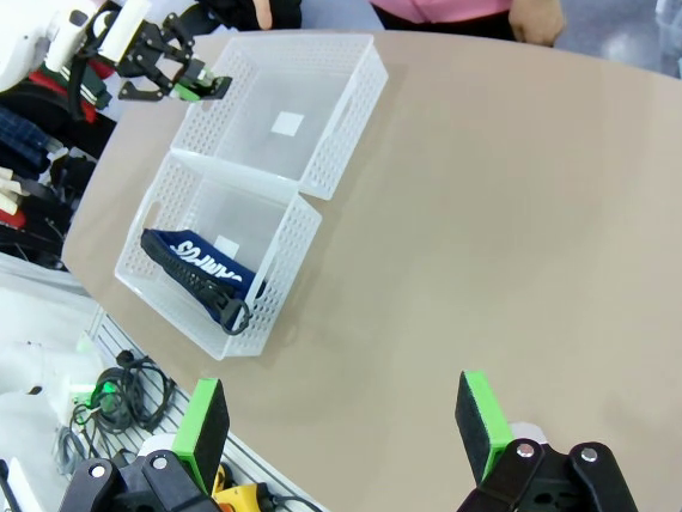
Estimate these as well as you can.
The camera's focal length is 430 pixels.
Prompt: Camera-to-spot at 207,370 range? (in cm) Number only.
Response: 56.7

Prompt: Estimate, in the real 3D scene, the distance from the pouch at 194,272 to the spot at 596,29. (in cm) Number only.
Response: 169.8

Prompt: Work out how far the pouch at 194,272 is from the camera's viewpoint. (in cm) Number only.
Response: 49.9

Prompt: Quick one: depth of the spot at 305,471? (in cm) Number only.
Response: 45.3

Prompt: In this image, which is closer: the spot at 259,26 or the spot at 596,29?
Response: spot at 596,29

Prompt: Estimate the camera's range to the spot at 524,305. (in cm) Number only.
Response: 39.3

